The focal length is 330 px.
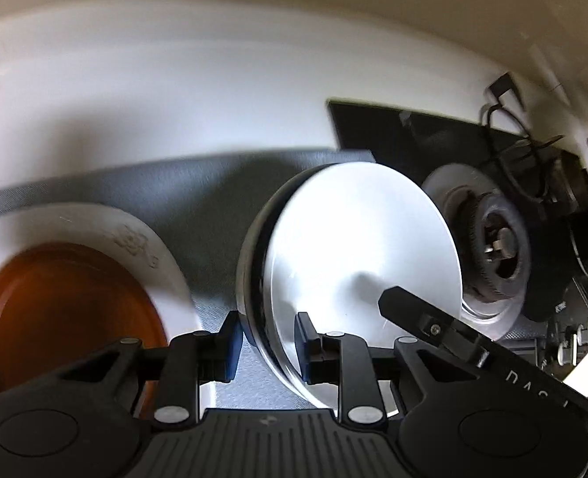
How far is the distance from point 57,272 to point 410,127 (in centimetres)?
36.8

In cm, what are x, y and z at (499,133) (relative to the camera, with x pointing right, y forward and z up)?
(32.1, 42.1, 16.3)

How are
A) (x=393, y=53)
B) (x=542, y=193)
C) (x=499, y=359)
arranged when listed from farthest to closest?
(x=542, y=193), (x=393, y=53), (x=499, y=359)

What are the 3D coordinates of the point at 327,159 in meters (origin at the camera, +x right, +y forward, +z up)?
(0.030, 0.286, 0.070)

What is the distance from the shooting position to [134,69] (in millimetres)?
253

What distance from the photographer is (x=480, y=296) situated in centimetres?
29.9

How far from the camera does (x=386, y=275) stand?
0.175 metres

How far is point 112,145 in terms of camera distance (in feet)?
0.751

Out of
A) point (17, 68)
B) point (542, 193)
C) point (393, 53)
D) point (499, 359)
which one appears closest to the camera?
point (499, 359)

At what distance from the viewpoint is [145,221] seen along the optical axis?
220 mm

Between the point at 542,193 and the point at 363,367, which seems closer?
the point at 363,367

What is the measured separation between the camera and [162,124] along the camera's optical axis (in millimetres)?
248

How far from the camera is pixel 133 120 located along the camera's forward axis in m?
0.241

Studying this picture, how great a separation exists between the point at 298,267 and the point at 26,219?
0.579 ft

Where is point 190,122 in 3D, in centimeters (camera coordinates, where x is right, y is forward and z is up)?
(-8.6, 25.8, 9.9)

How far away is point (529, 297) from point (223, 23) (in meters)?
0.491

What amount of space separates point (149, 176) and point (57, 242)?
0.284ft

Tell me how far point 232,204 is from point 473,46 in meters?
0.409

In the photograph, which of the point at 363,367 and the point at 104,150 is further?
the point at 104,150

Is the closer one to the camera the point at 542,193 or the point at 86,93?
the point at 86,93

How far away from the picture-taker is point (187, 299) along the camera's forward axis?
19.1 cm

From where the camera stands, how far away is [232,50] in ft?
0.964

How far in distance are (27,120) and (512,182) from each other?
22.77 inches
